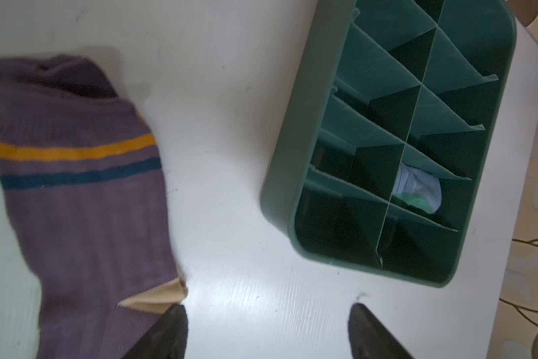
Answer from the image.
[request] How far must I translate sideways so my jaws align with the grey-blue sock seen at (x=417, y=192)? Measure in millimetres. Just the number. Count left as positive.
[reply] -174
[request] Along the approach axis only, how far from the fingertips to the grey-blue sock seen at (x=417, y=192)? Measure in millimetres. Just the number.
[reply] 165
